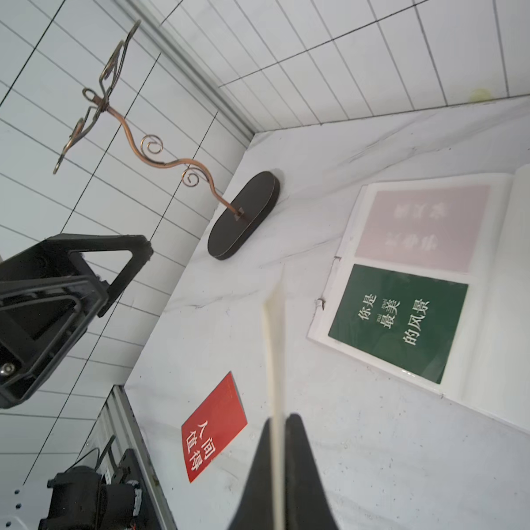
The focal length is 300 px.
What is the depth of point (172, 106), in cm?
71.5
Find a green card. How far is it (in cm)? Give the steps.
Pixel: (398, 313)
Endpoints: (341, 299), (454, 334)
Span in the image = √((454 − 341)² + (334 − 299)²) = 118 px
True span ≈ 14.2 cm
Depth = focal length × true span ÷ span in the image = 300 × 14.2 ÷ 118 = 36.1 cm
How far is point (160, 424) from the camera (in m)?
0.575
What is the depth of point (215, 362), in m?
0.543
